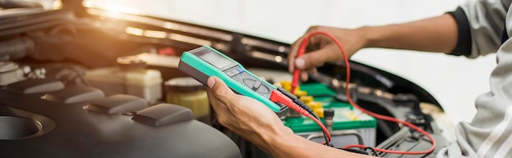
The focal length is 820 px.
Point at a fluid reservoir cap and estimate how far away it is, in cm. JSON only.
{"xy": [183, 84], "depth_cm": 167.9}
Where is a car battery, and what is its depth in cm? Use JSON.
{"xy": [341, 119], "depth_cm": 158.4}
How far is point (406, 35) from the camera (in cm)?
183.4
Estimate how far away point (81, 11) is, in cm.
206.6
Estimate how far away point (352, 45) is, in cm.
178.5
